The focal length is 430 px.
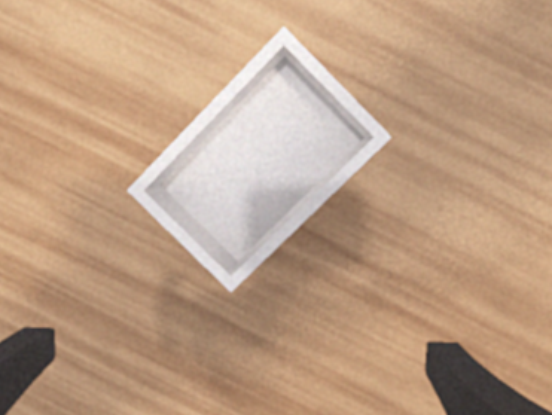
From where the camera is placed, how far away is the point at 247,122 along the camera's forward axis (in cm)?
19.3

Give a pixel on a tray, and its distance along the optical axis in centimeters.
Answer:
(259, 161), 19.6 centimeters

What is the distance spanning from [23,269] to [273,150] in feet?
0.450

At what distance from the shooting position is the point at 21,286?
8.39 inches

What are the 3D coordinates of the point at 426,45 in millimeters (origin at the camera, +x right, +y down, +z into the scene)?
(67, -72, 187)

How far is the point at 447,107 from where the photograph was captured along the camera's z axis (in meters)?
0.191

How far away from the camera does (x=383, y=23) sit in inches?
7.35

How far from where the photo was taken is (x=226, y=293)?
0.209 metres

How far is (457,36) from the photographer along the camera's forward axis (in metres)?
0.186

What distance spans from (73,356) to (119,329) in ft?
0.093

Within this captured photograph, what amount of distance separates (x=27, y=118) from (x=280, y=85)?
12.1 cm

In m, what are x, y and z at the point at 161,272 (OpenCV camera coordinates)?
(-0.056, 0.032, 0.209)

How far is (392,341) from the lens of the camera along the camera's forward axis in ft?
0.688

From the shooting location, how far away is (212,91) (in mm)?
194
